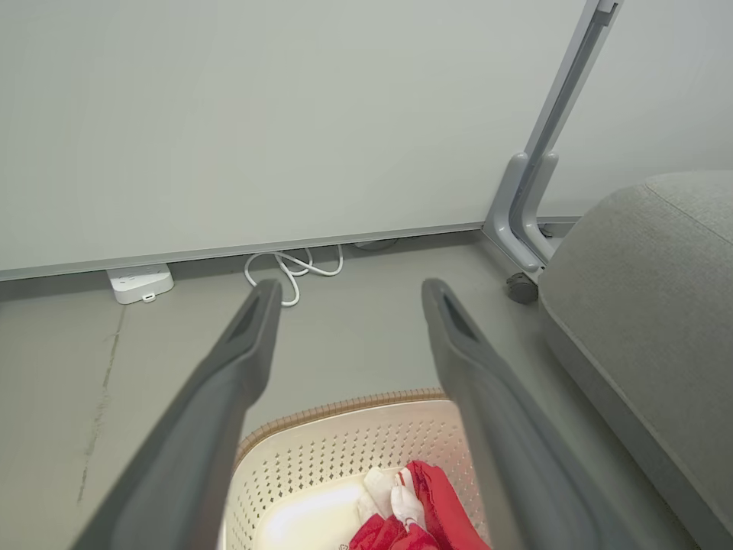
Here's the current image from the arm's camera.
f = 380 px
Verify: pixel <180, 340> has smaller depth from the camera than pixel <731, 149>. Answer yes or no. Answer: Yes.
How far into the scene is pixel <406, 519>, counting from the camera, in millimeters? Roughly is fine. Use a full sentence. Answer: Pixel <406, 519> has a depth from the camera of 382 millimeters.
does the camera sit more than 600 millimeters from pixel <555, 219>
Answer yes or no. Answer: Yes.
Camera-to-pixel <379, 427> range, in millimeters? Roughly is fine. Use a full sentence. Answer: The estimated depth of pixel <379, 427> from the camera is 417 millimeters.
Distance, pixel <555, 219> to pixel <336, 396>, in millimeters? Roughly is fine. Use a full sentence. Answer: The distance separating pixel <555, 219> and pixel <336, 396> is roughly 691 millimeters.
